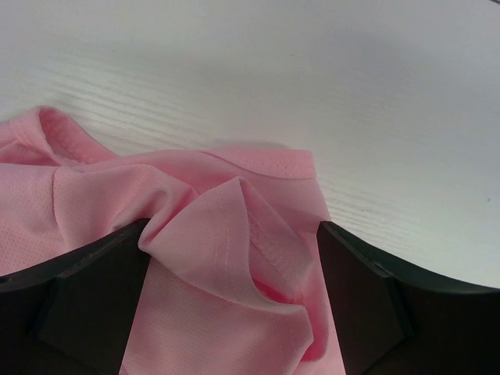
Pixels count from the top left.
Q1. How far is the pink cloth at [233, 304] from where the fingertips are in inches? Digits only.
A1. 1.4

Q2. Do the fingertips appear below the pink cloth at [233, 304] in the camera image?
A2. no

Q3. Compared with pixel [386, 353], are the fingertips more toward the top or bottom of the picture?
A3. top

